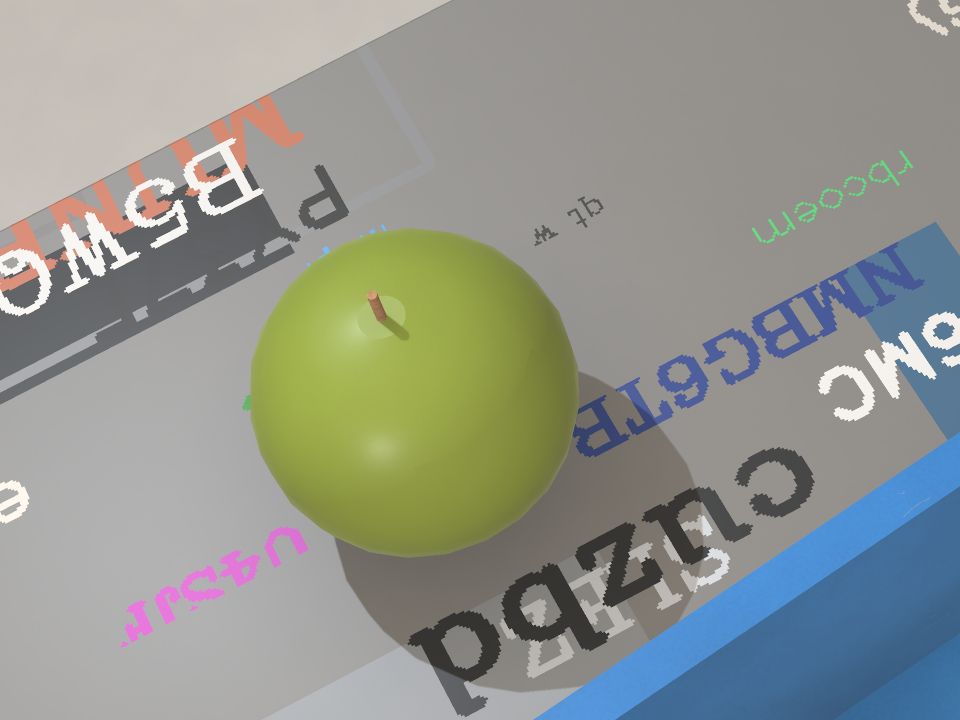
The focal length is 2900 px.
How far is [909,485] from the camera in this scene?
621 millimetres

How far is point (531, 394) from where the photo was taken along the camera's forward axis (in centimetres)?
67.2

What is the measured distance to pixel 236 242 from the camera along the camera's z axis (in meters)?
0.777

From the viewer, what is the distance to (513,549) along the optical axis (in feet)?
2.349

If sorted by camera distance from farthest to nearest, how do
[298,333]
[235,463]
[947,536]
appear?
[235,463] > [298,333] > [947,536]

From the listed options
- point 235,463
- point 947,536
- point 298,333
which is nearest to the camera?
point 947,536

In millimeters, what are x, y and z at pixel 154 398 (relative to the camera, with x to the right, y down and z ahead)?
(-85, 10, 757)

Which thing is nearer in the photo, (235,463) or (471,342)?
(471,342)

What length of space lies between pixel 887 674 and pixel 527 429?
0.101 meters

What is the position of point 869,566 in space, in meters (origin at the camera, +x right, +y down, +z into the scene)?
(0.084, 0.044, 0.623)

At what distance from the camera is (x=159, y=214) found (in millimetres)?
786

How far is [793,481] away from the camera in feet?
2.331

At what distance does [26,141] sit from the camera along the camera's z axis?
5.790ft

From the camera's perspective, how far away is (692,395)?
2.387 feet

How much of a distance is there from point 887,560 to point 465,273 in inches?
4.82

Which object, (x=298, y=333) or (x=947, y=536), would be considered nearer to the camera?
(x=947, y=536)

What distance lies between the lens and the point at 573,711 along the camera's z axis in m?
0.610

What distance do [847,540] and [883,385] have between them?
108 mm

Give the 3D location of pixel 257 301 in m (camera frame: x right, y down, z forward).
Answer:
(-0.059, -0.015, 0.766)

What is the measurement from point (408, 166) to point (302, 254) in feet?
0.123

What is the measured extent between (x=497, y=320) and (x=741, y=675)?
103 mm

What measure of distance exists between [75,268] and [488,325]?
15.9 cm
